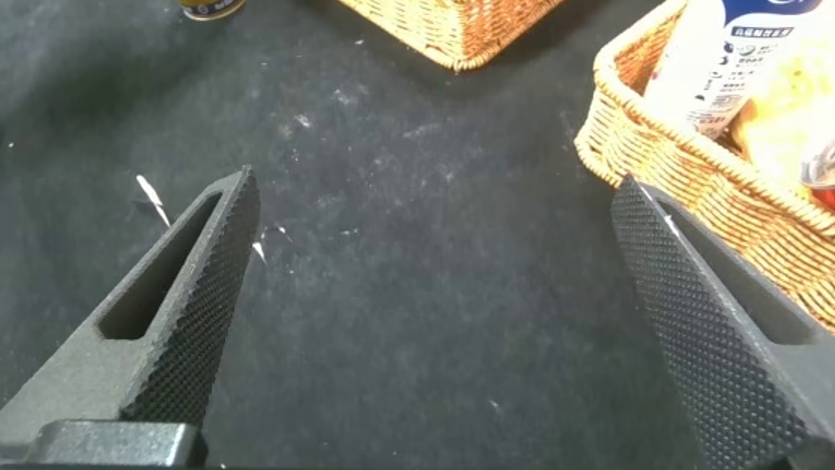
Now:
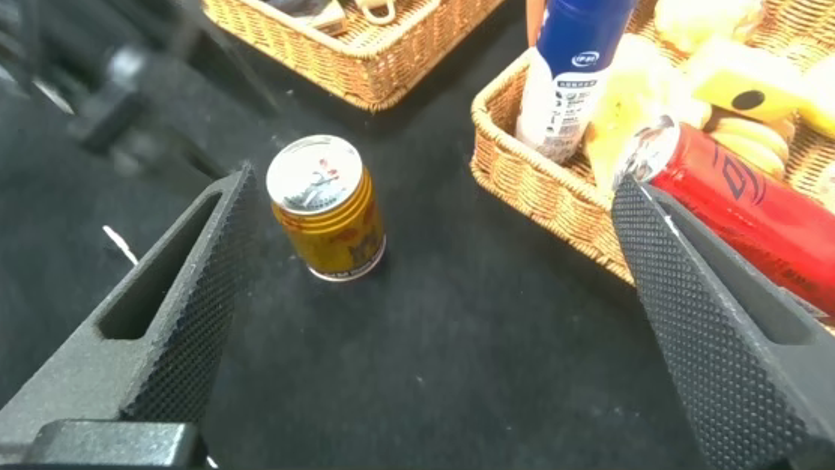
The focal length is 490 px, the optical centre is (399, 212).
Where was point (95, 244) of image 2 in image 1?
[125, 194]
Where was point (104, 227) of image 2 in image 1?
[137, 176]
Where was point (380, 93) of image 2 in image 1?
[468, 48]
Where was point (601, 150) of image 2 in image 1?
[763, 134]
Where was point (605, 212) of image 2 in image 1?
[782, 213]
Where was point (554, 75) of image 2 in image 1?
[730, 19]
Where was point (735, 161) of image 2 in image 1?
out of view
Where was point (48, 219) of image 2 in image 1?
[80, 162]
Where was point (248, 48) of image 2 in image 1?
out of view
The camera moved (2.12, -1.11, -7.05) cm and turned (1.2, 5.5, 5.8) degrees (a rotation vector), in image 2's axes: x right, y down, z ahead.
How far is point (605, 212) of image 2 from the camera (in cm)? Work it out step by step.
Match in image 1: (782, 213)
Lens distortion: small
Corrected for the turn = (782, 213) rotated by (-1.2, -5.5, -5.8) degrees = (710, 189)
Disparity in x = 710 - 605 = 105 px
Pixels from centre = 710 - 399 = 311 px
Depth = (focal length * move right - pixels from centre * move ahead) / disparity = (490 * 2.12 - 311 * (-7.05)) / 105 = (1038.8 - (-2192.55)) / 105 = 3231.35 / 105 = 30.8 cm
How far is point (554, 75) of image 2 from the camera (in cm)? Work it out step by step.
Match in image 1: (730, 19)
Lens distortion: small
Corrected for the turn = (730, 19) rotated by (-1.2, -5.5, -5.8) degrees = (644, 13)
Disparity in x = 644 - 554 = 90 px
Pixels from centre = 644 - 399 = 245 px
Depth = (focal length * move right - pixels from centre * move ahead) / disparity = (490 * 2.12 - 245 * (-7.05)) / 90 = (1038.8 - (-1727.25)) / 90 = 2766.05 / 90 = 30.7 cm
